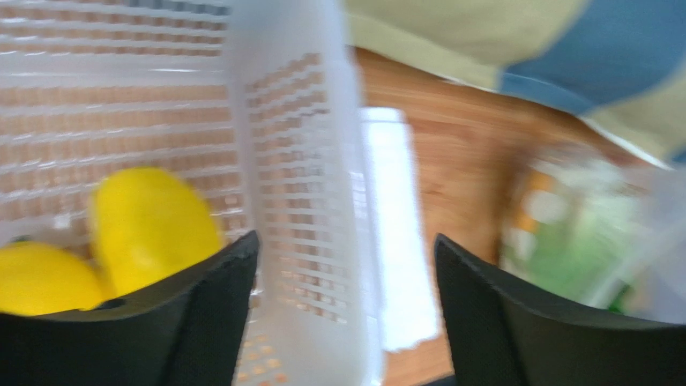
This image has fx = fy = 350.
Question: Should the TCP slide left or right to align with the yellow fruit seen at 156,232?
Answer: left

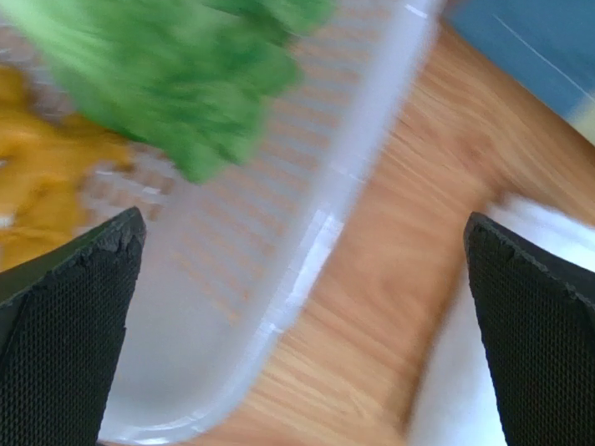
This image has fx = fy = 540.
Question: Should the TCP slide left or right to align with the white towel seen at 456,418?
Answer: right

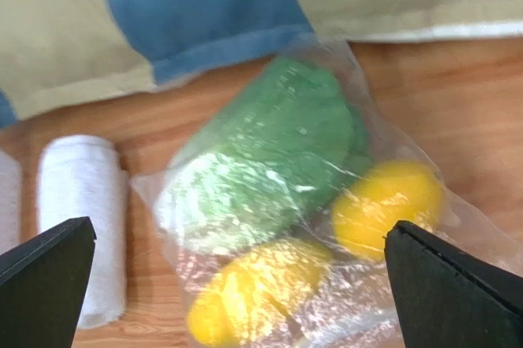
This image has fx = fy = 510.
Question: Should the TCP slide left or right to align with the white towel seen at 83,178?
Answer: left

